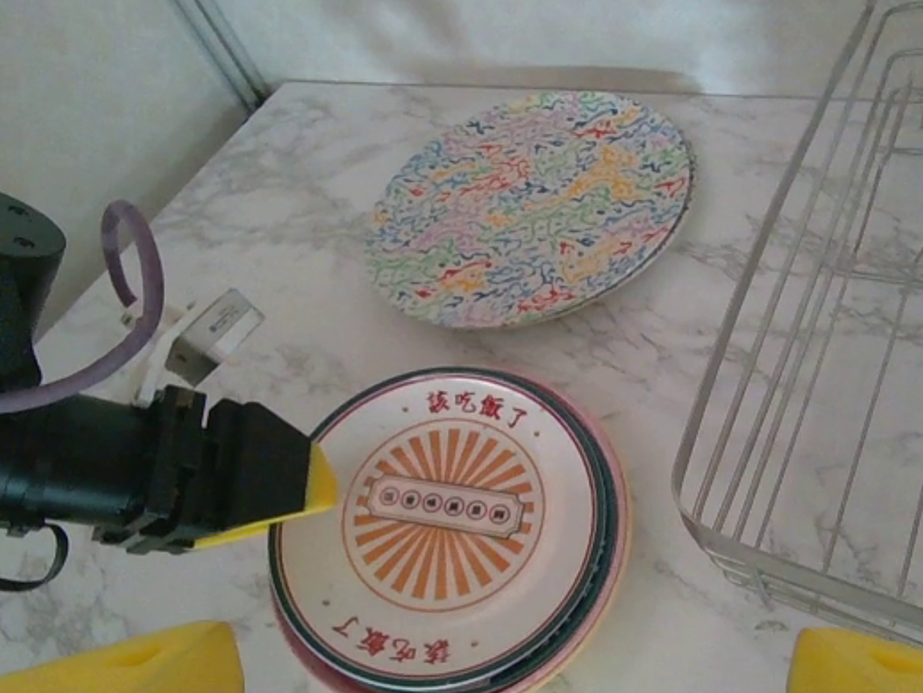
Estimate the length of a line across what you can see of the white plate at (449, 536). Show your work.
Physical span ≈ 17.7 cm
Opposite edges: (371, 681), (507, 384)
Apparent span = √((507 − 371)² + (681 − 384)²) = 327 px
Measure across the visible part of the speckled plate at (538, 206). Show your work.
Physical span ≈ 25.2 cm
Opposite edges: (370, 265), (690, 151)
Apparent span = √((690 − 370)² + (265 − 151)²) = 340 px
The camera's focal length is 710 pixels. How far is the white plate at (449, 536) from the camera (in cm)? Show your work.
Depth = focal length × physical span / apparent span = 710 × 17.7 / 327 = 38.4 cm
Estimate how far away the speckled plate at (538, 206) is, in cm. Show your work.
Depth = focal length × physical span / apparent span = 710 × 25.2 / 340 = 52.6 cm
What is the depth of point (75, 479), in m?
0.276
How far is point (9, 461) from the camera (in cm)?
26.2
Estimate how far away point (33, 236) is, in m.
0.263
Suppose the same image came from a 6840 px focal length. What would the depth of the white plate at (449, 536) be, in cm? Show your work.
Depth = focal length × physical span / apparent span = 6840 × 17.7 / 327 = 370.2 cm
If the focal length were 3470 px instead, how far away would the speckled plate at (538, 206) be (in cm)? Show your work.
Depth = focal length × physical span / apparent span = 3470 × 25.2 / 340 = 257.2 cm
